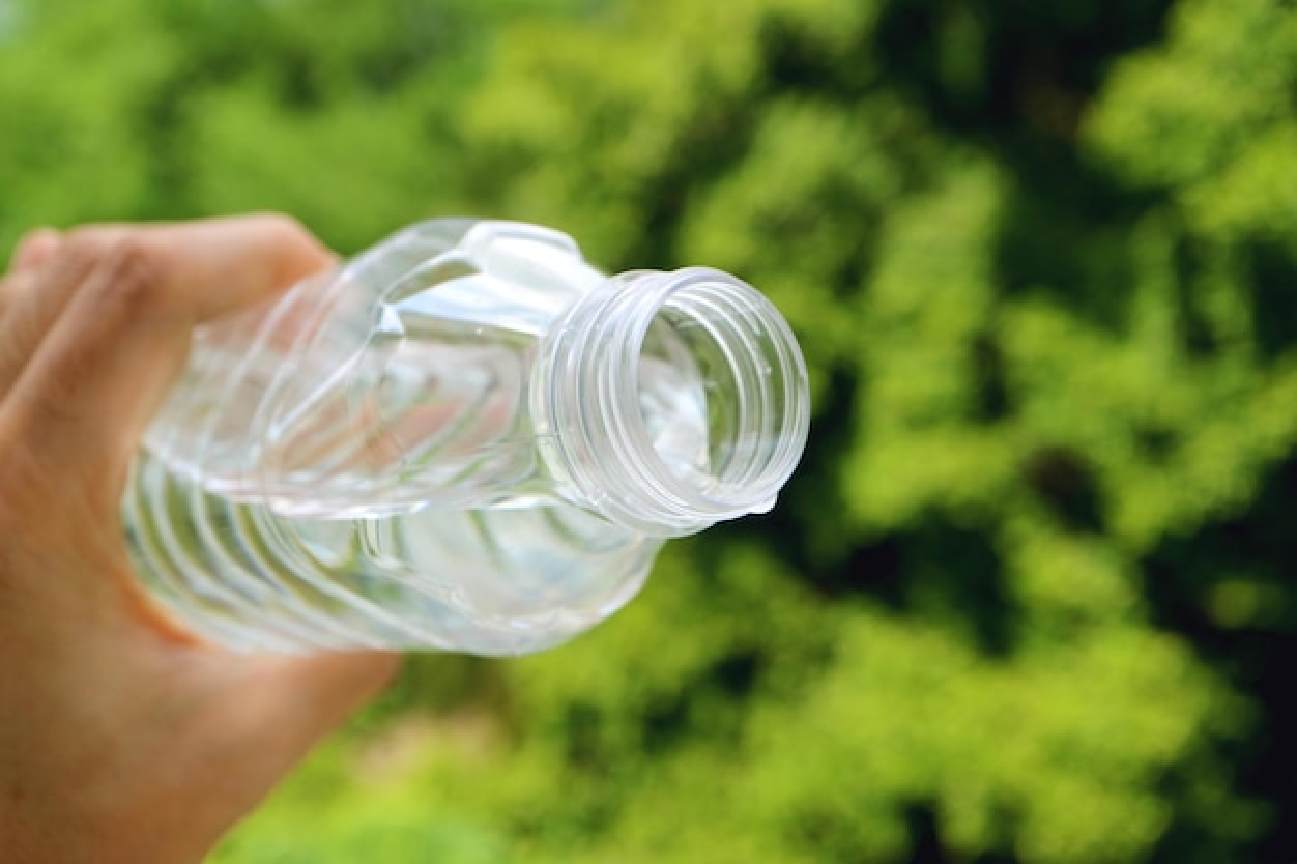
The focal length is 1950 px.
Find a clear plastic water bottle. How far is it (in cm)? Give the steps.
Pixel: (460, 444)
Opposite edges: (125, 519), (802, 363)
Size in pixels = sqrt((802 - 125)**2 + (519 - 363)**2) = 695 px
Actual size ~ 9.8 cm
Depth = focal length * actual size / size in pixels = 1950 * 9.8 / 695 = 27.5 cm
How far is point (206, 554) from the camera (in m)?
0.308
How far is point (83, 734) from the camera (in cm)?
28.7
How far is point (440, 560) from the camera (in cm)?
27.4
